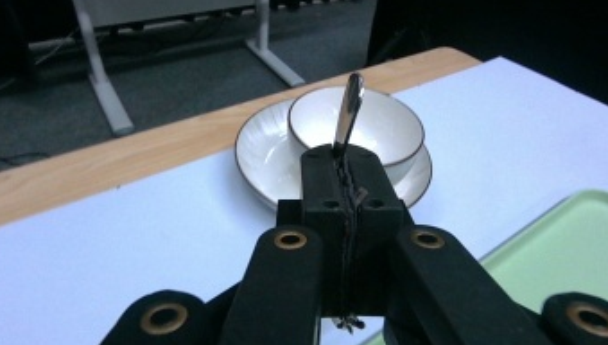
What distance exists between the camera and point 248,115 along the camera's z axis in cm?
48.0

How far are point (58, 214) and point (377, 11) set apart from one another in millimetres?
1480

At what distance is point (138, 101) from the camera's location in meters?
1.53

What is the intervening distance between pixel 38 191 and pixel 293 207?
365mm

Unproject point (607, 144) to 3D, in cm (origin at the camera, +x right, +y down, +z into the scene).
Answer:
(36.2, -3.3, 46.4)

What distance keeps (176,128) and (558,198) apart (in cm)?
41.3

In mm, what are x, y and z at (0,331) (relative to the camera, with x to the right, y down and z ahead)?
(-196, 102, 249)

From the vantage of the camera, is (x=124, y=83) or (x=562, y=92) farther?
(x=124, y=83)

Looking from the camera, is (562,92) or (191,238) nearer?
(191,238)

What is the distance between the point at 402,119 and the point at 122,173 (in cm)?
27.8

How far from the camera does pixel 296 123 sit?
1.106 feet

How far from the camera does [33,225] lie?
31.0 cm

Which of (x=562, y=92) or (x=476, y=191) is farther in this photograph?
(x=562, y=92)

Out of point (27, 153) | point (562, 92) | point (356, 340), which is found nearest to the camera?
point (356, 340)

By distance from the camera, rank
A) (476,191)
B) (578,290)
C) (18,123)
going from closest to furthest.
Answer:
(578,290) → (476,191) → (18,123)

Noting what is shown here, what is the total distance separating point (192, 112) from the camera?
149.9cm

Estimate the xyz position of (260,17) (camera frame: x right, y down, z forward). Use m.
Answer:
(-0.195, -0.700, 1.738)

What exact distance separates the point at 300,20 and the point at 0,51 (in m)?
1.45

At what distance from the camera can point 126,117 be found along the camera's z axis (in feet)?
4.60

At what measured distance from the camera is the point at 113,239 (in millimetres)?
307

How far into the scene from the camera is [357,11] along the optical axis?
95.06 inches

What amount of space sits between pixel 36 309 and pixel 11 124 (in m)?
1.45

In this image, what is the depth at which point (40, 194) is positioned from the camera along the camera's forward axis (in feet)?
1.18
